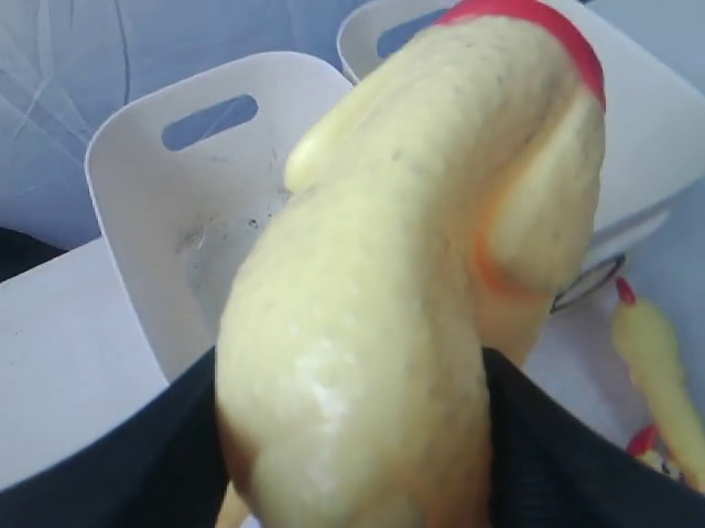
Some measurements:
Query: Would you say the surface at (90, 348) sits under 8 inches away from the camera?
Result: nope
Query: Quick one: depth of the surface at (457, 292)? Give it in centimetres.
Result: 9.8 centimetres
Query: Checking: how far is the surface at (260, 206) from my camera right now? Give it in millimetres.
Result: 487 millimetres
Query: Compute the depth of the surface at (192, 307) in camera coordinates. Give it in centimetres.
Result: 42.8 centimetres
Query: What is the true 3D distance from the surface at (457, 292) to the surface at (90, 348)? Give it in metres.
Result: 0.405 metres
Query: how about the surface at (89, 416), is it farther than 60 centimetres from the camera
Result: nope
